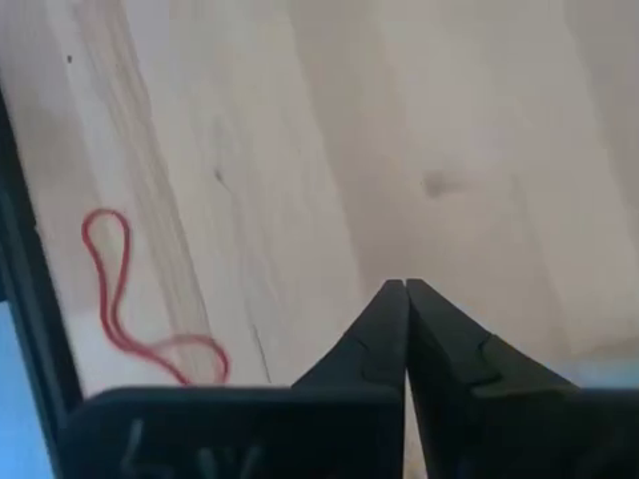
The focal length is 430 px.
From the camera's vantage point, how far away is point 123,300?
272 millimetres

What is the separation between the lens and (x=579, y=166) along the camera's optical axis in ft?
0.70

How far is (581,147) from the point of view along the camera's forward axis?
0.21m

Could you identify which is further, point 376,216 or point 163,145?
point 163,145

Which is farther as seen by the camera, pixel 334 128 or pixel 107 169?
pixel 107 169

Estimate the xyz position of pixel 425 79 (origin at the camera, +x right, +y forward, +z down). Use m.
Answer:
(0.058, 0.231, -0.087)

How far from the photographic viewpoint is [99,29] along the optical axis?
27.2cm

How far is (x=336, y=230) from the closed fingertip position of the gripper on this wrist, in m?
0.14

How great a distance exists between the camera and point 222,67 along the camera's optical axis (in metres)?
0.26

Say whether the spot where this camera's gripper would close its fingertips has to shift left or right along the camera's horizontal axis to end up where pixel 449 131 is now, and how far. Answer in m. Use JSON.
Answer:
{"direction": "right", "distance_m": 0.050}

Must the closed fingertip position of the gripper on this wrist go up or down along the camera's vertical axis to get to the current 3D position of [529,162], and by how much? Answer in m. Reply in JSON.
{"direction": "up", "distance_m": 0.059}

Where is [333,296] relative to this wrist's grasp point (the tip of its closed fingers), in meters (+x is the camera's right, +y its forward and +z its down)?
(-0.012, 0.136, 0.013)

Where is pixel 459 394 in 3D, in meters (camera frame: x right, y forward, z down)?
(0.020, 0.061, 0.022)

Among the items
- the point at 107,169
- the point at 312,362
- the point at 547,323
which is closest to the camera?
the point at 547,323

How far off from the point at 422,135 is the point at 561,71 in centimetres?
7.9

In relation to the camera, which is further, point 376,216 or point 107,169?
point 107,169

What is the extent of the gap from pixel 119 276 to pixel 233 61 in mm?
144

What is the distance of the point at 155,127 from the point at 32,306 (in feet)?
0.44

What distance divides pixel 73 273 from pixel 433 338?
0.27 meters

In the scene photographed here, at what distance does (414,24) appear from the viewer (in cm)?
23.2

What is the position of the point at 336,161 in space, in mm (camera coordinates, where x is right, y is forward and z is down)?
(10, 242, -43)

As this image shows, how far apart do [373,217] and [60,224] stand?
0.19m

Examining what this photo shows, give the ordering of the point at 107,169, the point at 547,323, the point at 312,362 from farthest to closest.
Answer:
the point at 107,169
the point at 312,362
the point at 547,323

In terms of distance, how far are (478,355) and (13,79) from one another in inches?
12.94

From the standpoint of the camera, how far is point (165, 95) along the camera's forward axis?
0.865 feet

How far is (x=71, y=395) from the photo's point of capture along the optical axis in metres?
0.28

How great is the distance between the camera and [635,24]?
0.21 m
